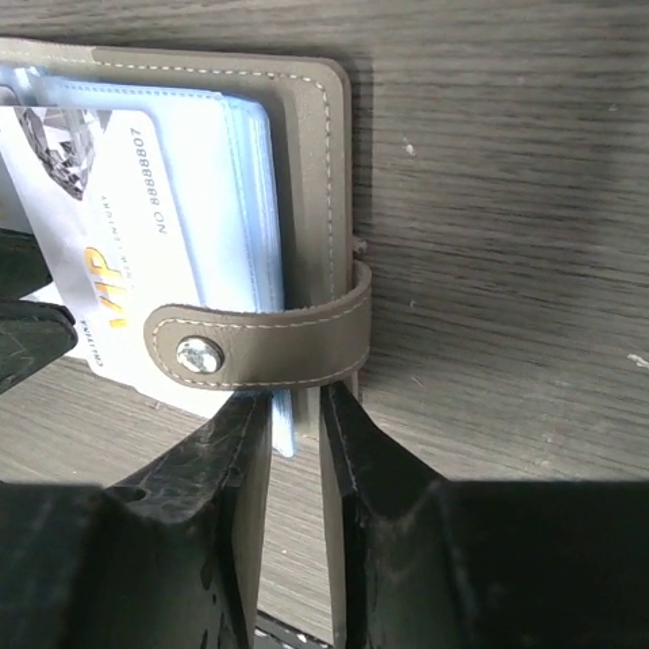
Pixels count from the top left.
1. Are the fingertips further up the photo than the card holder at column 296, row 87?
no
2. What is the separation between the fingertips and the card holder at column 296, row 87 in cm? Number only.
7.4
